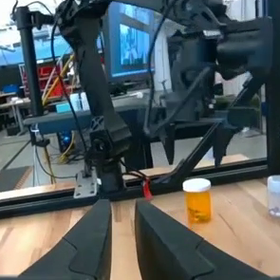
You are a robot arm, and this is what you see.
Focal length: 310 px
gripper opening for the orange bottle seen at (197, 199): 42 mm
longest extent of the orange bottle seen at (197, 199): 74 mm
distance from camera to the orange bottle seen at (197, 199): 512 mm
